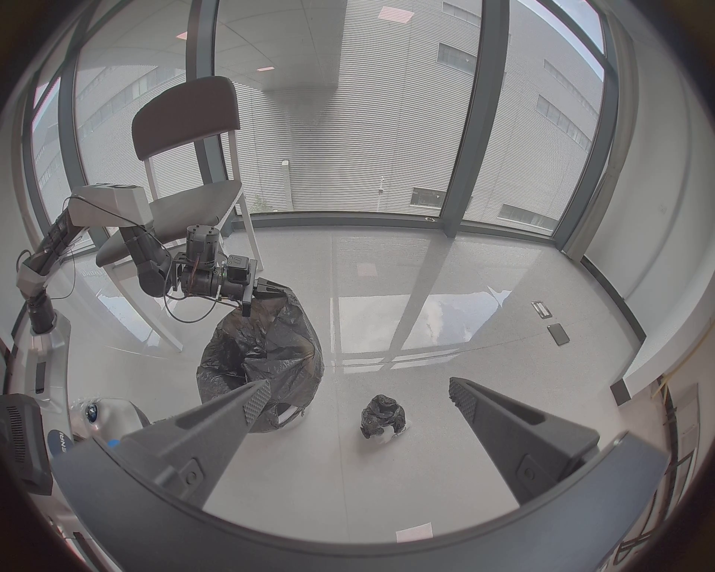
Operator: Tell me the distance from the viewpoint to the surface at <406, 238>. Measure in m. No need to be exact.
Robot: approximately 1.15 meters
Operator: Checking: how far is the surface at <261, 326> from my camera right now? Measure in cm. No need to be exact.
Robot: approximately 36 centimeters
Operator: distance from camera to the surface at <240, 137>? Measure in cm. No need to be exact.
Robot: approximately 80 centimeters
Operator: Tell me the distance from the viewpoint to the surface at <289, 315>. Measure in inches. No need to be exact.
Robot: approximately 13 inches
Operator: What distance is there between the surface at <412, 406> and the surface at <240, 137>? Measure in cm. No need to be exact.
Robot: approximately 146 centimeters
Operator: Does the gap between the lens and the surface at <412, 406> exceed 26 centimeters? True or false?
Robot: true
